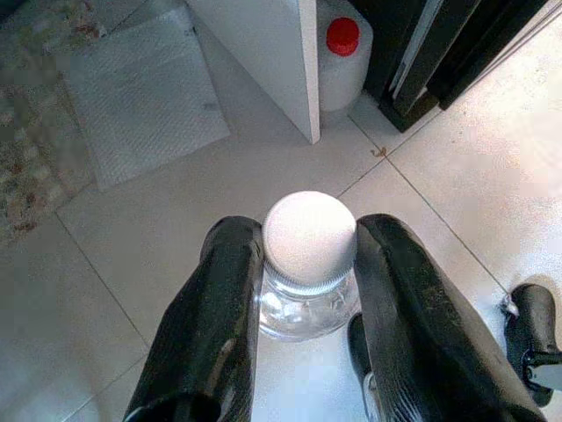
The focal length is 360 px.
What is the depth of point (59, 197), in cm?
74.9
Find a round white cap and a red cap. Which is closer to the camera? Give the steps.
Round white cap: pixel (310, 233), depth ~ 9.5 cm
Red cap: pixel (343, 40), depth ~ 44.5 cm
Depths: 9.5 < 44.5
Closer: round white cap
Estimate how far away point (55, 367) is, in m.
0.72
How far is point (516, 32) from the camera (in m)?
0.40
